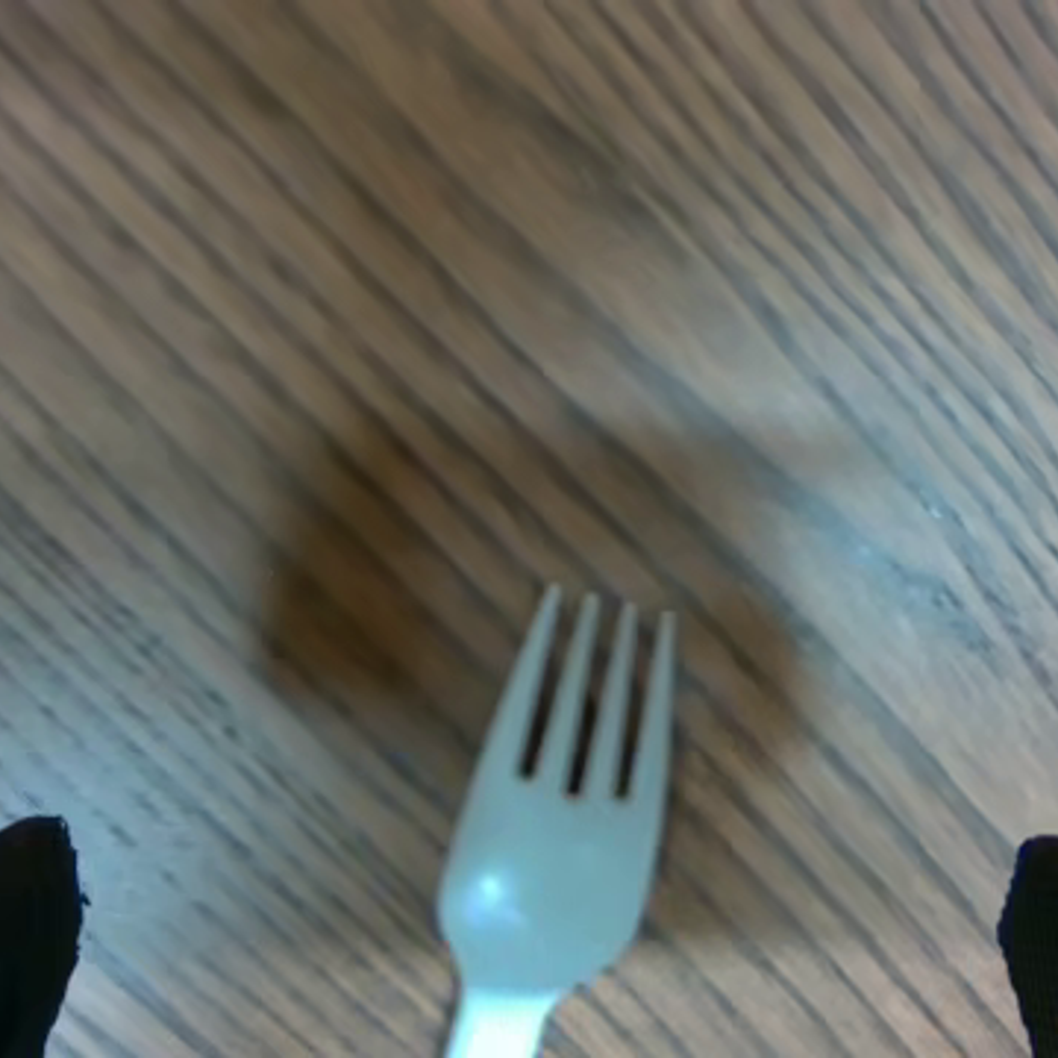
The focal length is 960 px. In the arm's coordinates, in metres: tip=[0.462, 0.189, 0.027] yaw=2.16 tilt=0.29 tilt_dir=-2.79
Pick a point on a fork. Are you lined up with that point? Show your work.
Fork: at (548, 880)
Where the gripper would land: (525, 760)
Offset right in the picture ≈ 0.003 m
Offset up in the picture ≈ -0.014 m
Picture right, in the arm's axes = (cos(yaw), sin(yaw)) = (cos(2.16), sin(2.16)) = (-0.556, 0.831)
Picture up, in the arm's axes = (-sin(yaw), cos(yaw)) = (-0.831, -0.556)
Move = offset right · picture right + offset up · picture up = 0.003 · (-0.556, 0.831) + (-0.014) · (-0.831, -0.556) = (0.010, 0.010) m
New position = tip + move = (0.462, 0.189) + (0.010, 0.010) = (0.472, 0.199) m
Length of the move = √(0.010² + 0.010²) = 0.014 m
Lined up (within 0.02 m)? 0.014 < 0.02, so yes
